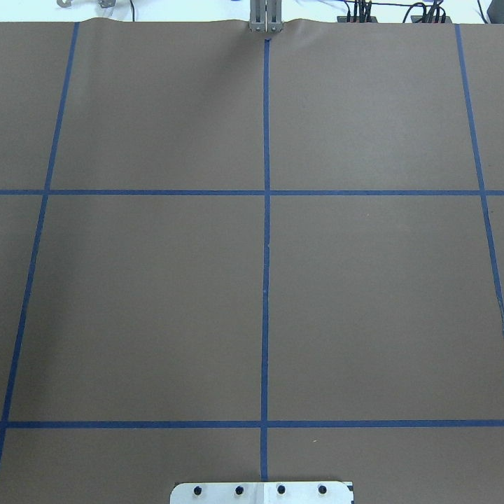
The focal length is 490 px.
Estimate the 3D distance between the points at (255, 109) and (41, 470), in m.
0.723
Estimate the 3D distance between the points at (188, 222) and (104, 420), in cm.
35.3
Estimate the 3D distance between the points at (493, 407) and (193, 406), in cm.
47.0
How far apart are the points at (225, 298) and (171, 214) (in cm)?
18.9
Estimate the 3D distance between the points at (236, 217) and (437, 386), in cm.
44.5
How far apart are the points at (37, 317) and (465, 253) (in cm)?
74.0
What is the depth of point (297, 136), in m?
0.945
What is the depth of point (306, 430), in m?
0.759
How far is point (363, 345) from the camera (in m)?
0.803
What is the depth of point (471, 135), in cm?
94.7
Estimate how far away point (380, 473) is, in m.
0.735
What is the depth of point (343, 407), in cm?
76.7
